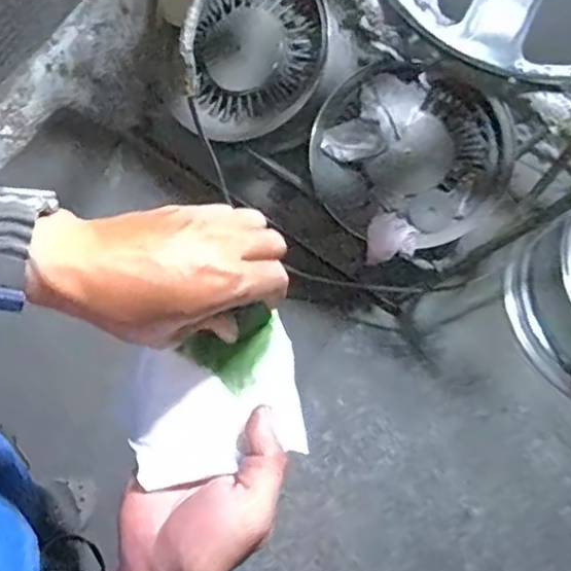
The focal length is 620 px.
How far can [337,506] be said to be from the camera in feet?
4.388

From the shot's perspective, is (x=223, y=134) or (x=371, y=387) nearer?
(x=223, y=134)

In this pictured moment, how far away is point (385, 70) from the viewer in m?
1.229

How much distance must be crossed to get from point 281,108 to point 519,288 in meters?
0.711

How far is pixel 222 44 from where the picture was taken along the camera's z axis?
119.3 centimetres

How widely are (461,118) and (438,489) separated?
740 millimetres

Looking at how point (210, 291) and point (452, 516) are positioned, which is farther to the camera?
point (452, 516)

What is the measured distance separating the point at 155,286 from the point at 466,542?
120.5 cm

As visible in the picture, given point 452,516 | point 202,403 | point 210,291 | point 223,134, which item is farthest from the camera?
point 452,516

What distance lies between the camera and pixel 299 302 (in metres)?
1.431

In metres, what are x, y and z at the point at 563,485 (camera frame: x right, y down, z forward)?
(0.542, 0.394, 1.449)

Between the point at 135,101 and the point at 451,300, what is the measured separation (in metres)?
0.874

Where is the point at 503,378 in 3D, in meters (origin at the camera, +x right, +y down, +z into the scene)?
(0.446, 0.187, 1.471)

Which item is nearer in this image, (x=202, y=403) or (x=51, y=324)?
(x=202, y=403)

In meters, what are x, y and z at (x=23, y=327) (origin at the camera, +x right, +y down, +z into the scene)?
(-0.585, 0.095, 1.312)

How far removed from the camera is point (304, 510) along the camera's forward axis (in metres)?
1.326

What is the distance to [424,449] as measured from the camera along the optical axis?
140.4 cm

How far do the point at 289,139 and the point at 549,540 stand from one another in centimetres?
94.3

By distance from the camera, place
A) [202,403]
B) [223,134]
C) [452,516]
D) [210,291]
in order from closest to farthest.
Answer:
1. [210,291]
2. [202,403]
3. [223,134]
4. [452,516]

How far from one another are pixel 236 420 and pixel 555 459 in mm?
1210

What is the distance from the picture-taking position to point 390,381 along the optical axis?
1440 mm

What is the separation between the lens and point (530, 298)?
1.546m

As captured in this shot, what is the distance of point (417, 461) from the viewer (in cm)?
139.2
